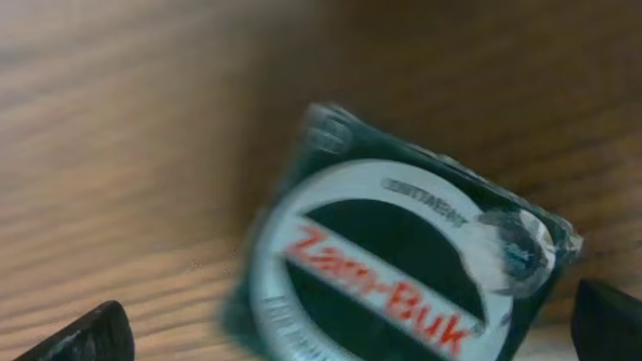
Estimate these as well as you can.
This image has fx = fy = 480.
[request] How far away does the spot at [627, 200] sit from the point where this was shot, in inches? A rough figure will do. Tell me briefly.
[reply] Looks like 4in.
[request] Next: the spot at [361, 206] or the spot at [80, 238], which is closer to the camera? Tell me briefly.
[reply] Pretty sure it's the spot at [361, 206].
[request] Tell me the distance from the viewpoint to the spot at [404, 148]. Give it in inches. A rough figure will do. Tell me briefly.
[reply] It's 4in away.
